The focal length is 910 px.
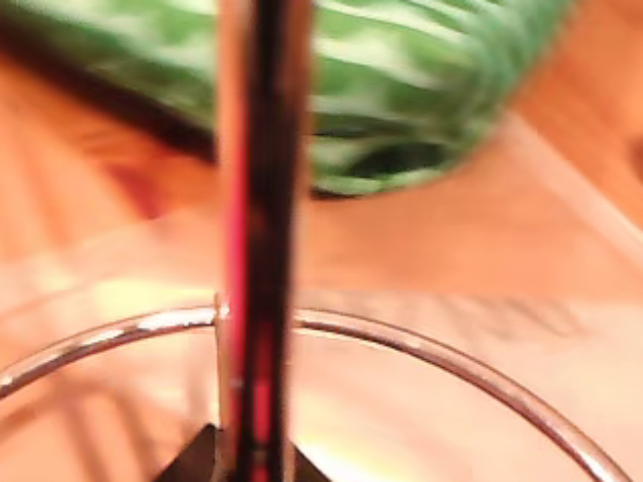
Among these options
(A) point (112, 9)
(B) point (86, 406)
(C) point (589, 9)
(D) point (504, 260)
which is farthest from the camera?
(C) point (589, 9)

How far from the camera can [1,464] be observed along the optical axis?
192 millimetres

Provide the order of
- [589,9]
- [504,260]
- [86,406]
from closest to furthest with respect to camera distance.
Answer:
[86,406] < [504,260] < [589,9]

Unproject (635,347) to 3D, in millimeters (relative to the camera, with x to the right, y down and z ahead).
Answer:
(79, 27, 241)

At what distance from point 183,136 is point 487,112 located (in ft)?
0.272

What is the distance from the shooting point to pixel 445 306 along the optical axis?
0.783 feet

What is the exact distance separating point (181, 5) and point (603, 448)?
14.5cm

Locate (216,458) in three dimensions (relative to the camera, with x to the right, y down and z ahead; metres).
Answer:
(-0.013, 0.028, 0.116)

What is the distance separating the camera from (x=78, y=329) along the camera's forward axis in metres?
0.215

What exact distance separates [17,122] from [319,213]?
0.088 m

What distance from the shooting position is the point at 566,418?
22.5 centimetres

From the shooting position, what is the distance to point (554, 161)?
0.911ft

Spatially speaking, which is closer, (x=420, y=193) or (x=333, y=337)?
(x=333, y=337)

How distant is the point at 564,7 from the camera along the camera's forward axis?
26.6 centimetres

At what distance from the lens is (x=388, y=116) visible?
0.221m

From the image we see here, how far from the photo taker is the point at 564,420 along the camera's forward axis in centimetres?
22.4

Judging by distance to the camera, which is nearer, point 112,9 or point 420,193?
point 112,9

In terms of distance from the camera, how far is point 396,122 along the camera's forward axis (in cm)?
22.5

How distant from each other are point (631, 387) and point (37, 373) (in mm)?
144

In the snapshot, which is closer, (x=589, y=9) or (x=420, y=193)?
(x=420, y=193)

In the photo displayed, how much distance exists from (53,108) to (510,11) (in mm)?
126

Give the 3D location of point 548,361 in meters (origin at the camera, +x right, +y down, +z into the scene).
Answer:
(0.056, 0.030, 0.234)

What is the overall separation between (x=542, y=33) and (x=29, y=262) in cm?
14.7
